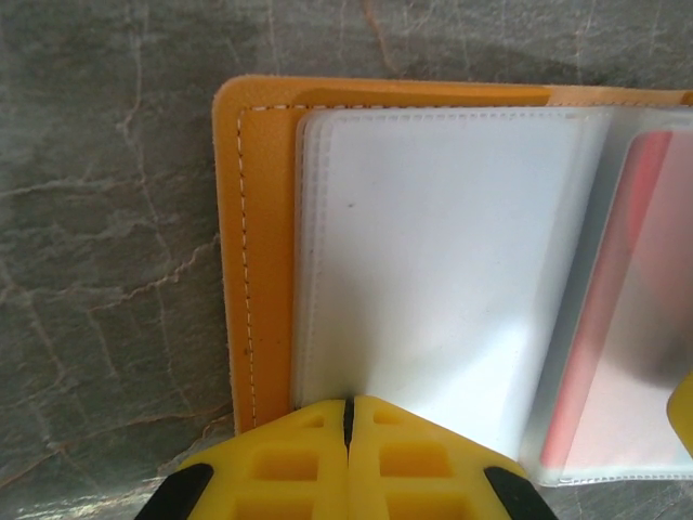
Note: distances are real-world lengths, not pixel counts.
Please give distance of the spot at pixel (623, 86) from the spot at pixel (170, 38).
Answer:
93mm
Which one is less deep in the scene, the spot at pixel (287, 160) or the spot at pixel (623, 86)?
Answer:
the spot at pixel (287, 160)
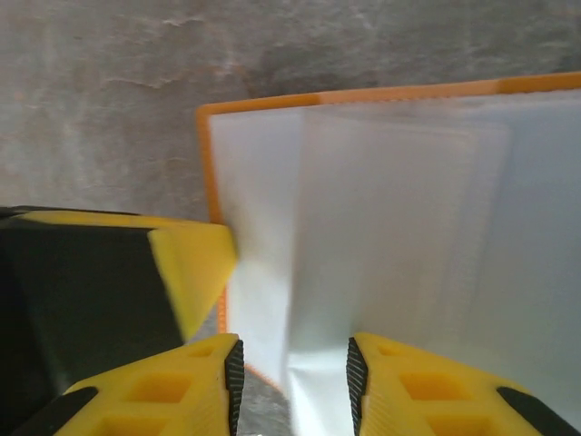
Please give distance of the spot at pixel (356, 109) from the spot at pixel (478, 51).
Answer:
30mm
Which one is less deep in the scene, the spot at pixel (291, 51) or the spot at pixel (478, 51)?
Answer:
the spot at pixel (478, 51)
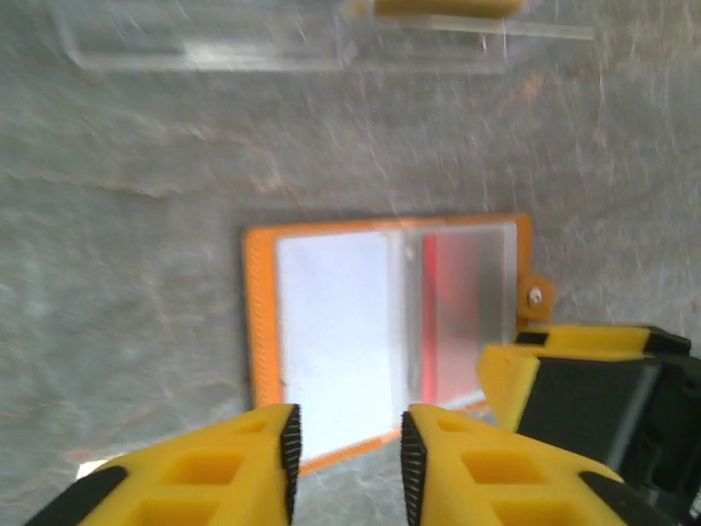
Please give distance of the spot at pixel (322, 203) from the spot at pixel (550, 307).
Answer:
138mm
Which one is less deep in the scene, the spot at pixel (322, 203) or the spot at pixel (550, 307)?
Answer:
the spot at pixel (322, 203)
